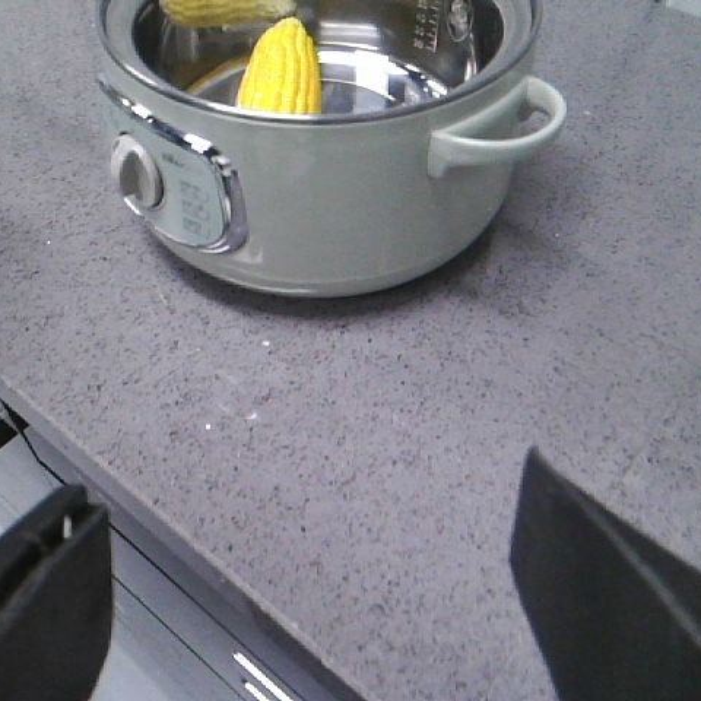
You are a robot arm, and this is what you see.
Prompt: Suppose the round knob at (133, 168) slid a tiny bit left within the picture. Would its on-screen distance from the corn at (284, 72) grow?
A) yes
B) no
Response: A

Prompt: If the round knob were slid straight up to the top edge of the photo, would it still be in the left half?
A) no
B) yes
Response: B

